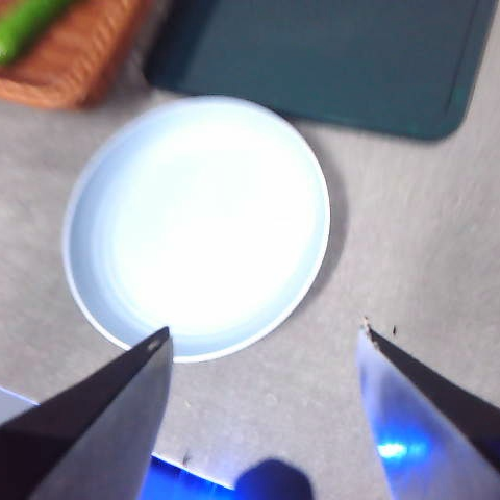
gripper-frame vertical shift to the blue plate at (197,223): 4.1 cm down
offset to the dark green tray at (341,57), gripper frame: 6.0 cm right, 7.8 cm up, 29.9 cm forward
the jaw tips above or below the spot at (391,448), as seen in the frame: Above
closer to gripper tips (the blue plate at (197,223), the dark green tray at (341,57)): The blue plate
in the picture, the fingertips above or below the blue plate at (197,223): Below
